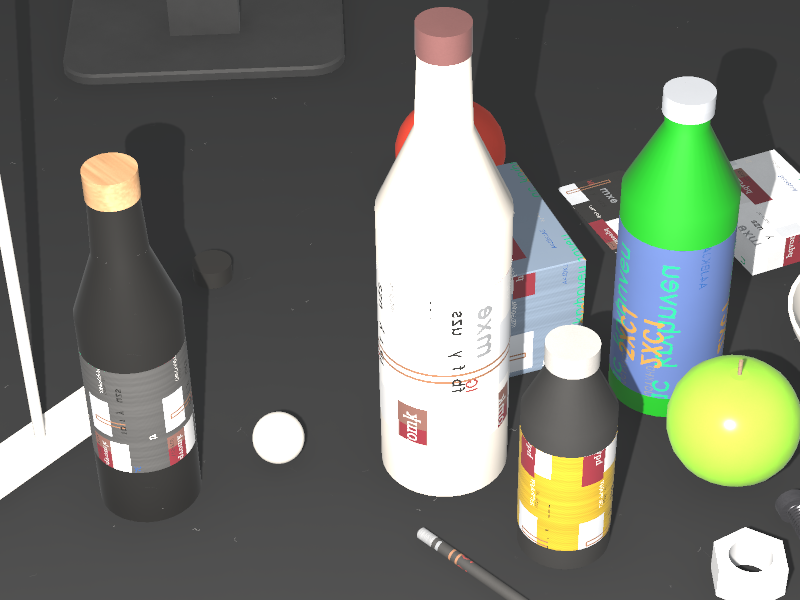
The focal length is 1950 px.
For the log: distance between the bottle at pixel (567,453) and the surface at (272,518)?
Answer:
19 cm
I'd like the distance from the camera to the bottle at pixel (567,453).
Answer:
105 cm
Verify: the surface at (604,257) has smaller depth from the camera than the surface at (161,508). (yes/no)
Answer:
no
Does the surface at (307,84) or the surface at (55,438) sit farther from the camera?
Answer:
the surface at (307,84)
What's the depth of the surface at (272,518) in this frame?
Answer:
114 cm
